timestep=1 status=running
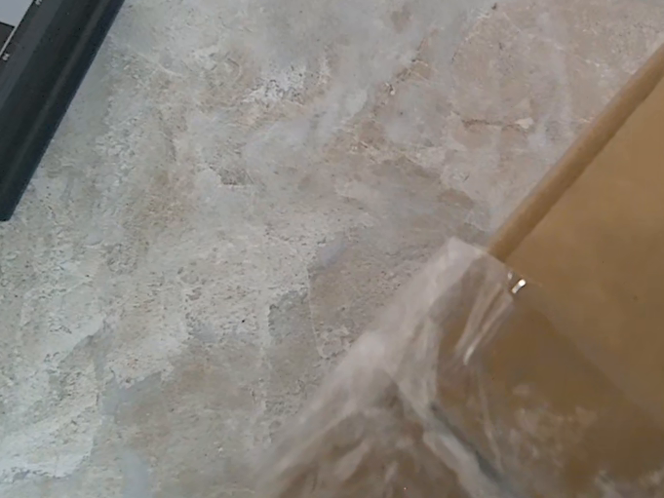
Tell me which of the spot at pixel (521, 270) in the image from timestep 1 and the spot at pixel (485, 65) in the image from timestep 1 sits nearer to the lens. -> The spot at pixel (521, 270) in the image from timestep 1.
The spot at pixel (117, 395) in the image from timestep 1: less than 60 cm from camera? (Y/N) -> Y.
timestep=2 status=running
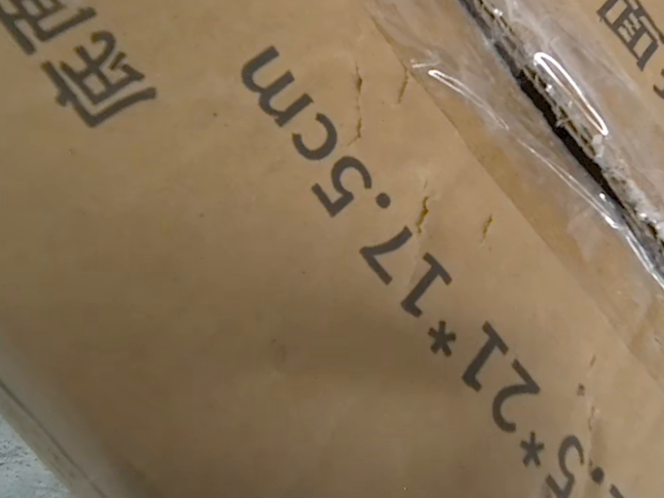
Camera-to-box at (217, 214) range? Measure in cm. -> Roughly 10.8 cm.
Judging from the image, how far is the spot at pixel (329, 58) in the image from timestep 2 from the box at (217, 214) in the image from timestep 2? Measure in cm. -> Roughly 3.6 cm.
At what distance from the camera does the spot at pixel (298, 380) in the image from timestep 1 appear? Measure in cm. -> Roughly 28.2 cm.
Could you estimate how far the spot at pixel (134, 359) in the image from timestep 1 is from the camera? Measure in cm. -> Roughly 29.0 cm.
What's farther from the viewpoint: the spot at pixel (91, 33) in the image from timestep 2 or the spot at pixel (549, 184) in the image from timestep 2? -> The spot at pixel (549, 184) in the image from timestep 2.
